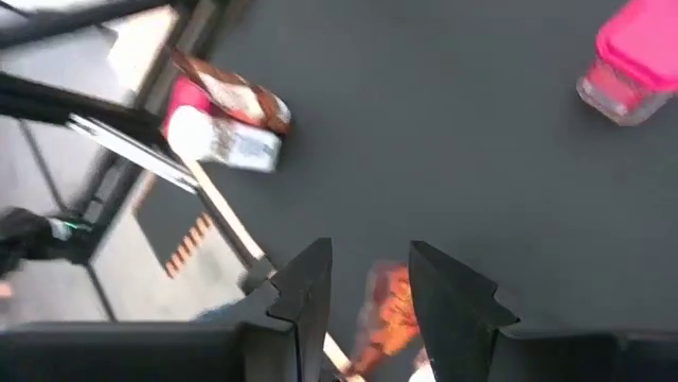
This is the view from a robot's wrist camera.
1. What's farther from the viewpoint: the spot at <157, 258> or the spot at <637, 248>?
The spot at <157, 258>.
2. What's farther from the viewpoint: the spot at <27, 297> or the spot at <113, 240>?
The spot at <27, 297>.
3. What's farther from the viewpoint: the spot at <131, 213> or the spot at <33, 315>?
The spot at <33, 315>.
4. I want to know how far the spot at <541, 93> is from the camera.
0.27 m.
